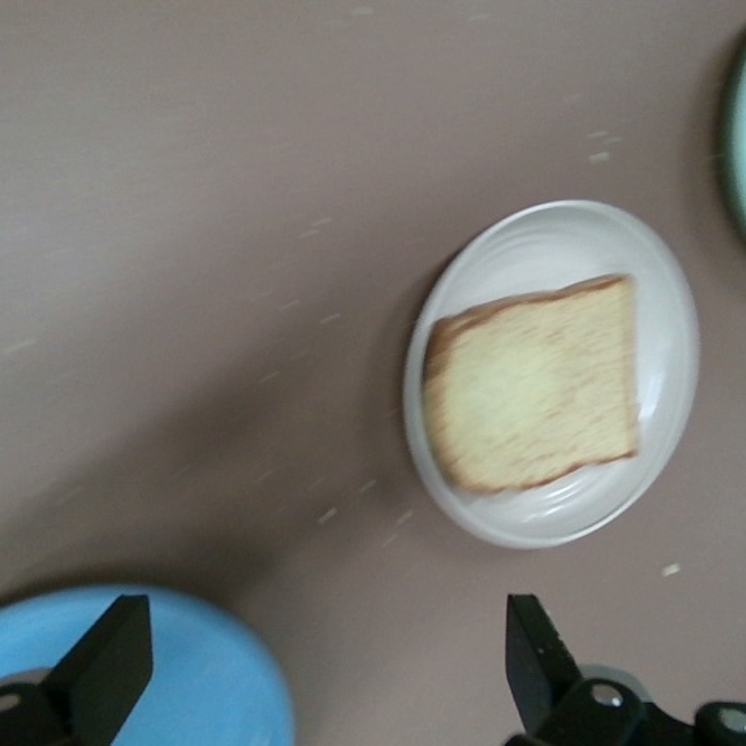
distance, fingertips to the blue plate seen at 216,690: 19.5 cm
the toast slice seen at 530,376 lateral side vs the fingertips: right
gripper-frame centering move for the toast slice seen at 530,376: 10.3 cm right / 4.8 cm up
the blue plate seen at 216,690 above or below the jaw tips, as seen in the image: below
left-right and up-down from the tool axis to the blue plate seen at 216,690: 7.0 cm left / 11.5 cm down
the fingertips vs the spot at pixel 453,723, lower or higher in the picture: higher
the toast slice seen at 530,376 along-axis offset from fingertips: 18.5 cm
